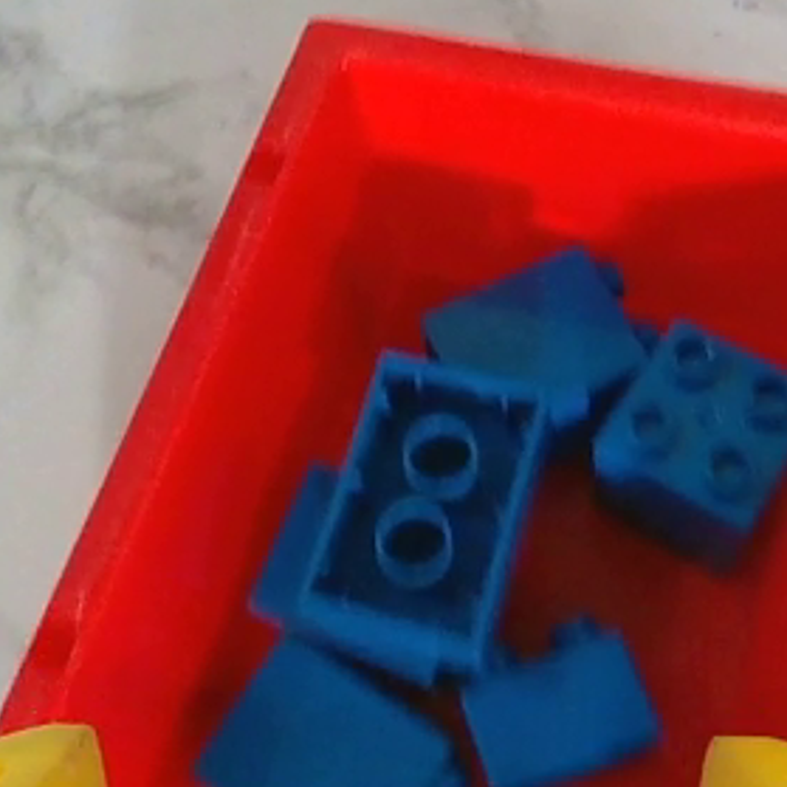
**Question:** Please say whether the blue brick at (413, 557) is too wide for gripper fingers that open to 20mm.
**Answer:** yep

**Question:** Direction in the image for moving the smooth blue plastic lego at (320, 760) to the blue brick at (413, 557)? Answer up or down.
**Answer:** up

